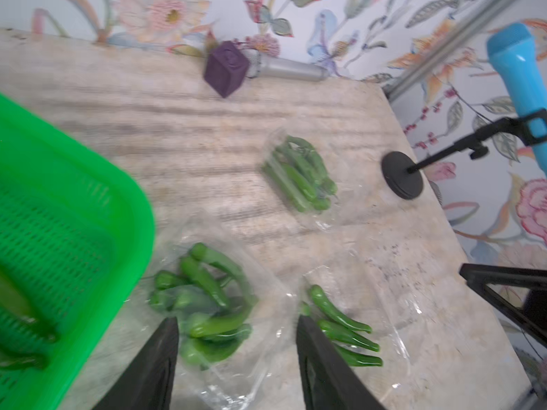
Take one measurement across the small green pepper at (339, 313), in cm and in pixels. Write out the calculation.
Real size ~ 8.6 cm
Opposite edges: (309, 290), (360, 330)
Size in the image = sqrt((360 - 309)**2 + (330 - 290)**2) = 65 px
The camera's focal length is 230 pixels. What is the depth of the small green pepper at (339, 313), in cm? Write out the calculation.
Depth = focal length * real size / size in the image = 230 * 8.6 / 65 = 30.4 cm
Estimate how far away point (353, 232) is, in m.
0.42
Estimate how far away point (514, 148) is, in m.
0.50
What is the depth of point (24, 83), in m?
0.31
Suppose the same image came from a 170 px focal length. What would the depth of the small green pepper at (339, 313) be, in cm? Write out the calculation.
Depth = focal length * real size / size in the image = 170 * 8.6 / 65 = 22.5 cm
